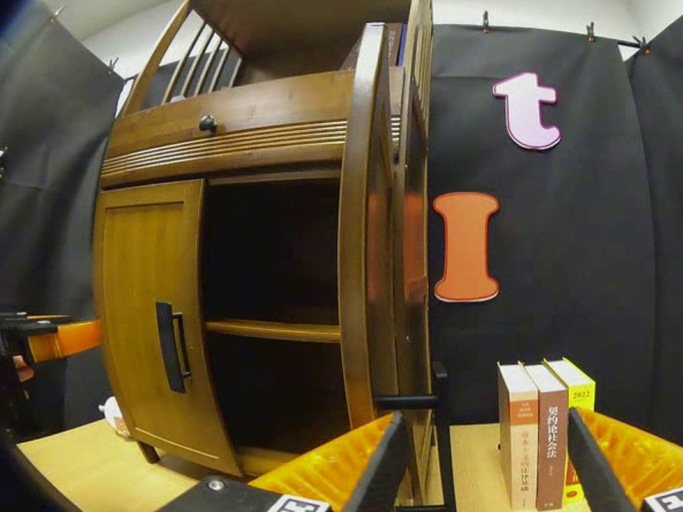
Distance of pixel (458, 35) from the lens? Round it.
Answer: 1.01 metres.
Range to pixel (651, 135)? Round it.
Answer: 0.80 metres.
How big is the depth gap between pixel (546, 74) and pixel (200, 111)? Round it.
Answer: 0.36 metres.
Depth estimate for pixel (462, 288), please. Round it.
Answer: 0.95 metres.
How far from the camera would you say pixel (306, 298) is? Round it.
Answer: 0.91 metres.
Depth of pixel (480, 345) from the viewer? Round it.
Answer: 0.93 metres.
